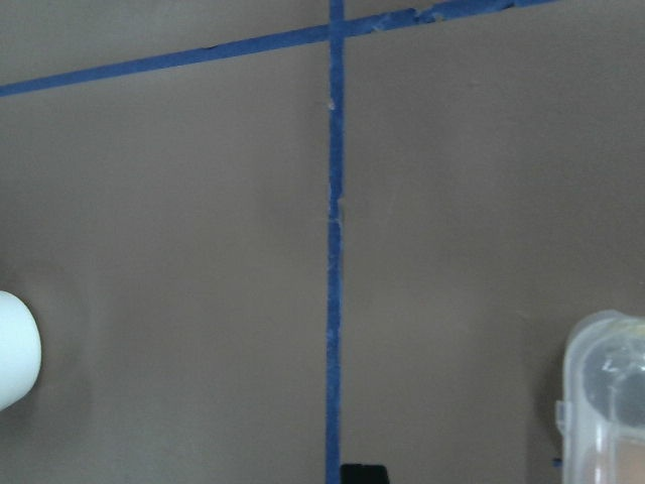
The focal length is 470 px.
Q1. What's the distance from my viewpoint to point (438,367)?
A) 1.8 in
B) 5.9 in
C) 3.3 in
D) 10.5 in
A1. D) 10.5 in

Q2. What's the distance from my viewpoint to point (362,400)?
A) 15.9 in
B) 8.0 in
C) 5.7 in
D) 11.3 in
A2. D) 11.3 in

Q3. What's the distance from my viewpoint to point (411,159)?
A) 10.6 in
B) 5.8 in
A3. A) 10.6 in

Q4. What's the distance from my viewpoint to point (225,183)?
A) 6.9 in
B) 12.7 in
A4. B) 12.7 in

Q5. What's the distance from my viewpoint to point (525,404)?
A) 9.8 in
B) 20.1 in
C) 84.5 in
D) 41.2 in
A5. A) 9.8 in

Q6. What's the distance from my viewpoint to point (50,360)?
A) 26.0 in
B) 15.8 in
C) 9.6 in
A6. B) 15.8 in

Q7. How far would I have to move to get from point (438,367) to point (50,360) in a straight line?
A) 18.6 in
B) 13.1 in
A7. B) 13.1 in

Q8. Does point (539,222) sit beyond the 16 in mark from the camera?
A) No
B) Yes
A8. A) No

